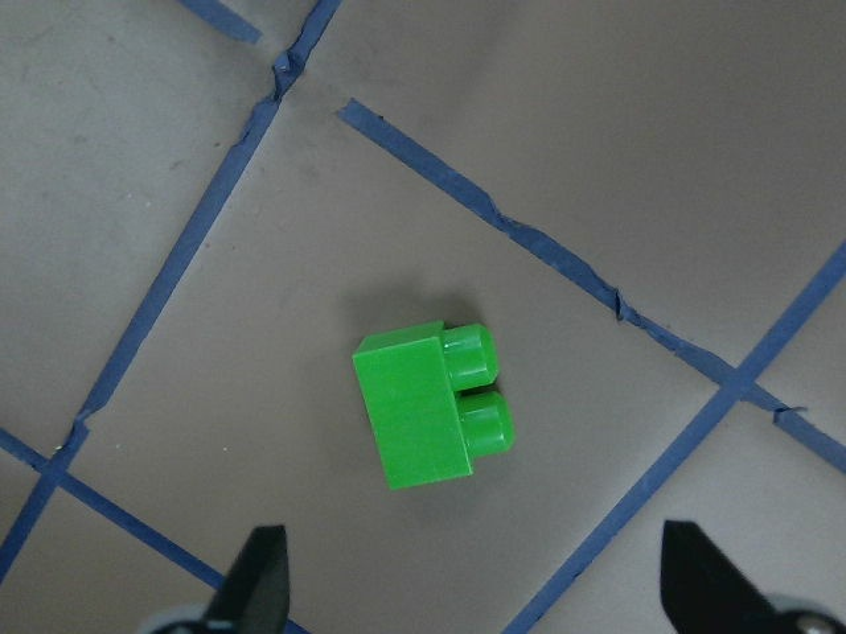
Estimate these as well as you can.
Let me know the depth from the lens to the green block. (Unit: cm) 25.3
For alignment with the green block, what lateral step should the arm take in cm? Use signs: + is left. +1.6
